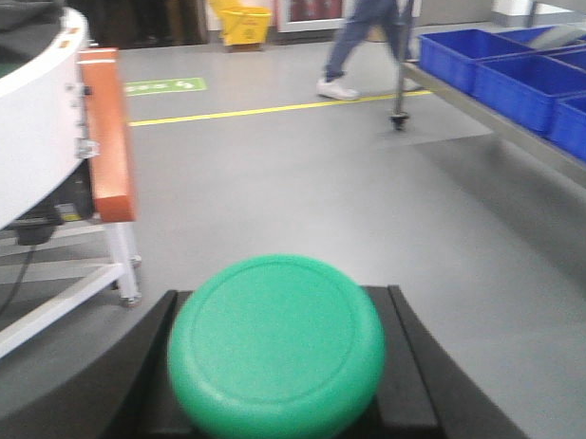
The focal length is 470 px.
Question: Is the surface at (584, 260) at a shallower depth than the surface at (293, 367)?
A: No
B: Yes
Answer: A

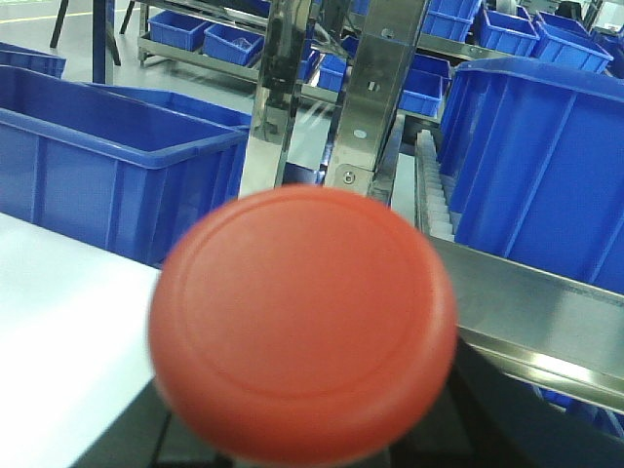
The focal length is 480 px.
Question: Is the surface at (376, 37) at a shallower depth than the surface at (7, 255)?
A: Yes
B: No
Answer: A

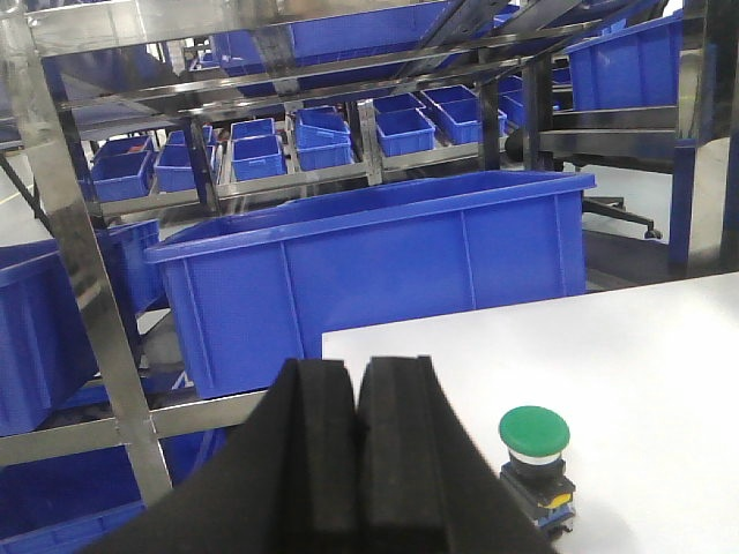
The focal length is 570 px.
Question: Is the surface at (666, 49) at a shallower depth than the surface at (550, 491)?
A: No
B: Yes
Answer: A

